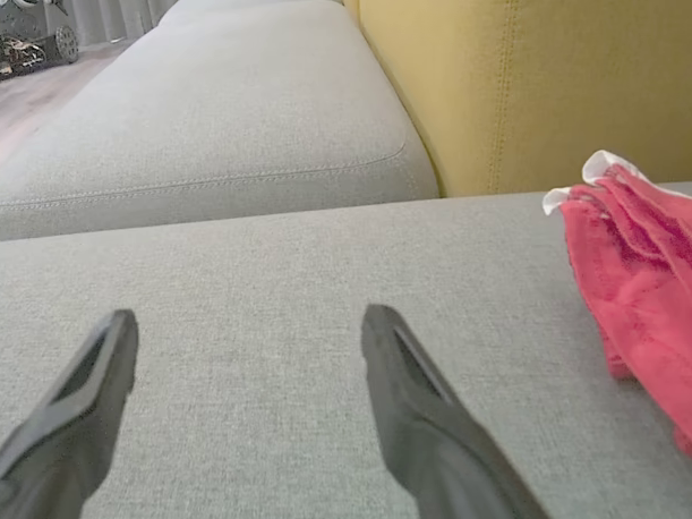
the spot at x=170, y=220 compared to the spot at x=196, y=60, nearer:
spot at x=170, y=220
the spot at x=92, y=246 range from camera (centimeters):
41
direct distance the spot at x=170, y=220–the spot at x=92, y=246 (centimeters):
20
